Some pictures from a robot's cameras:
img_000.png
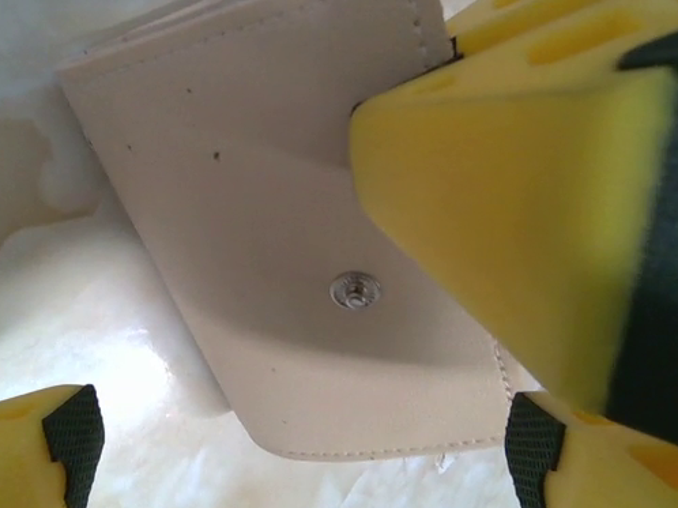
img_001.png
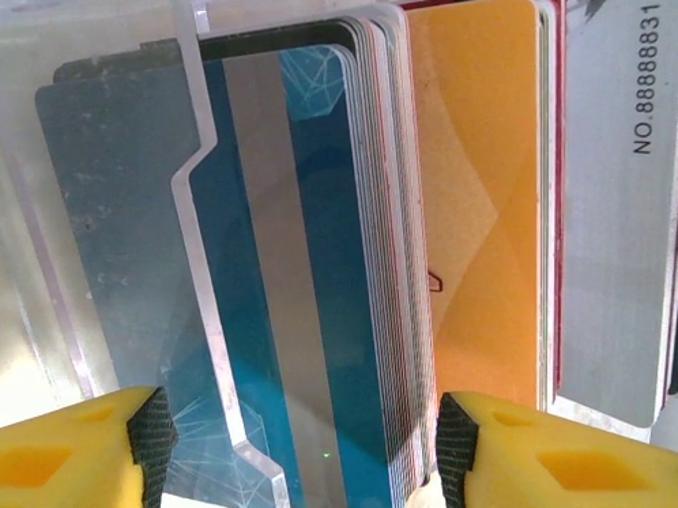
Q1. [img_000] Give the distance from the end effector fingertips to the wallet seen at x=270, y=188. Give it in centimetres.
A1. It measures 4.0 centimeters.

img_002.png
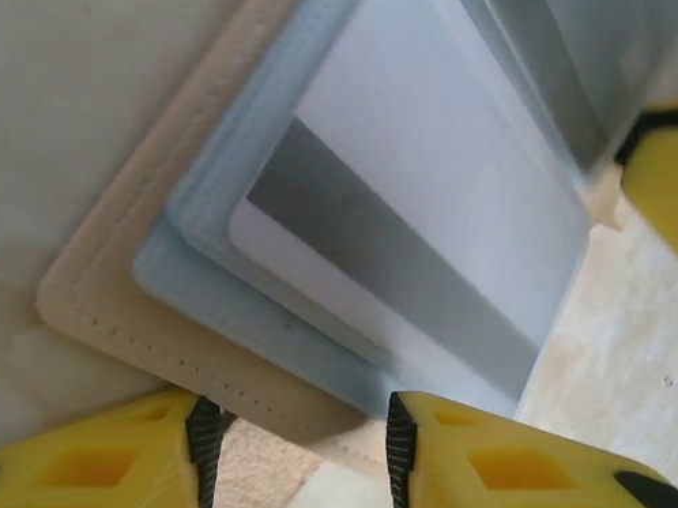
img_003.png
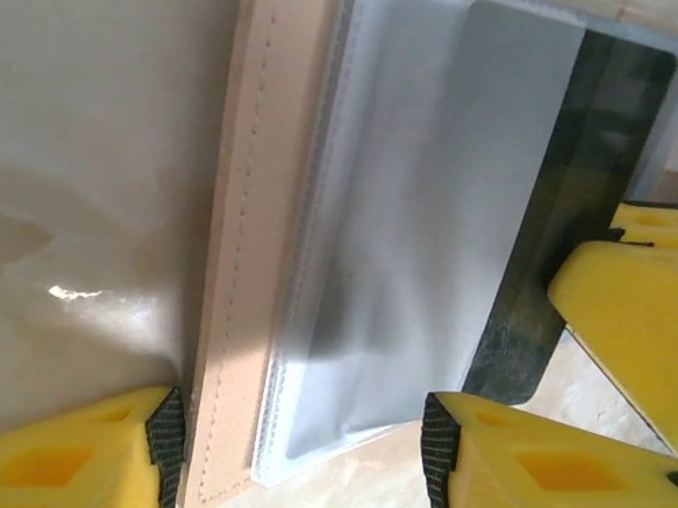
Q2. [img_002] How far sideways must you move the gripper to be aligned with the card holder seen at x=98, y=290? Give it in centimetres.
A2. 3.0 centimeters left, more or less.

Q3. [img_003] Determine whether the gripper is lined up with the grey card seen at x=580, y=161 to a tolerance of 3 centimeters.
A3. No.

